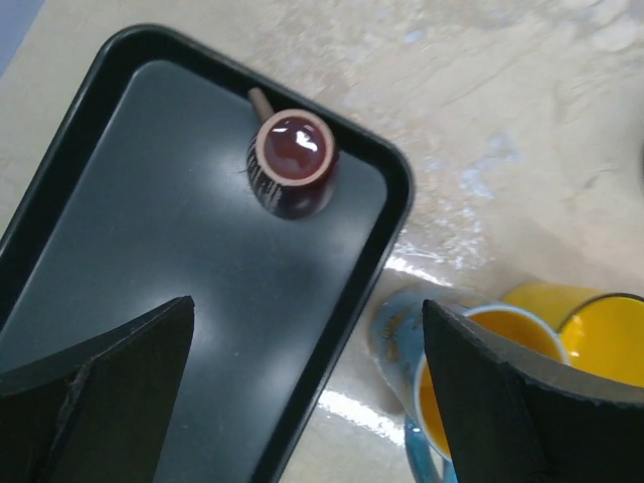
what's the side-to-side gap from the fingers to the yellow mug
Estimate: 204 millimeters right.
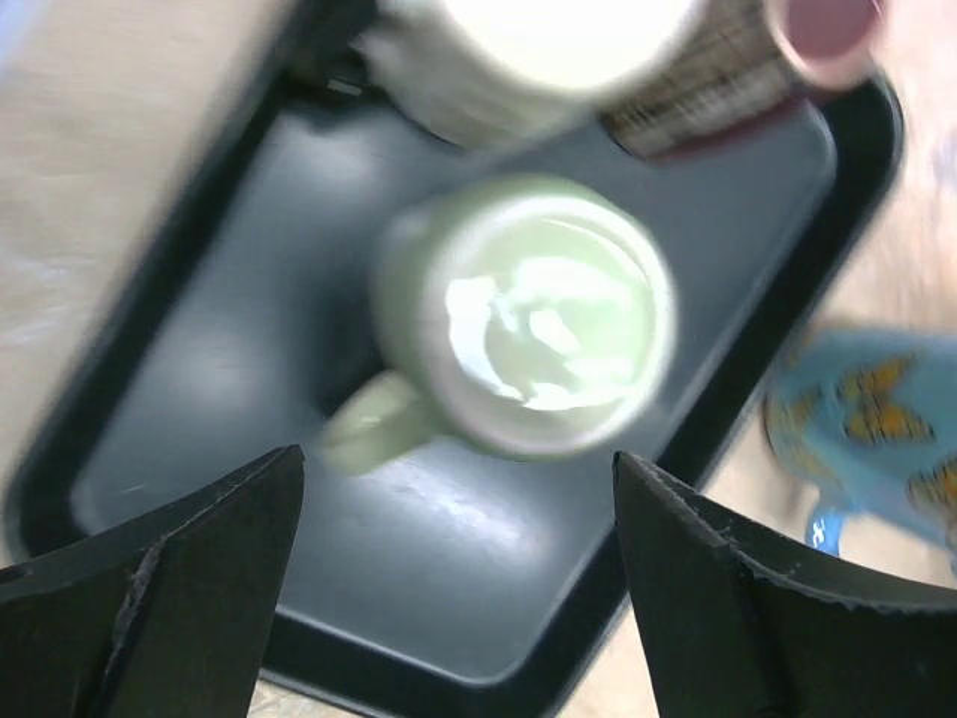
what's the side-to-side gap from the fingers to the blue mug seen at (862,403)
Estimate: 160 millimeters right.
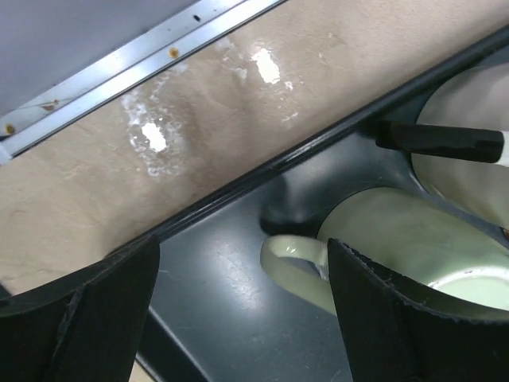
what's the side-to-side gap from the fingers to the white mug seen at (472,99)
Estimate: 115 millimeters right.
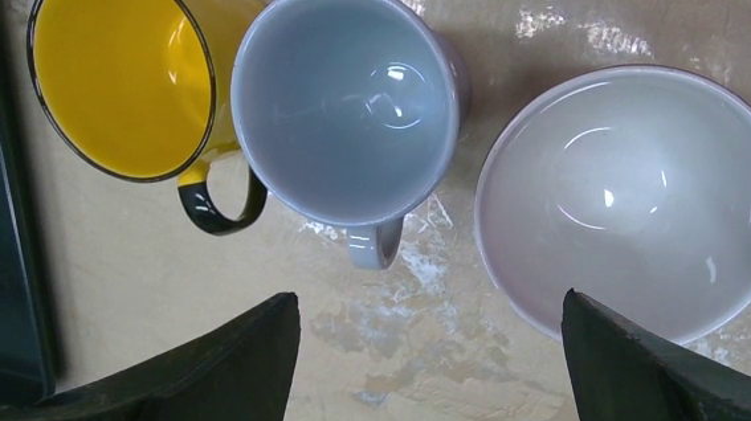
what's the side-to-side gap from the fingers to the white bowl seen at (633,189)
Estimate: 99 millimeters right.
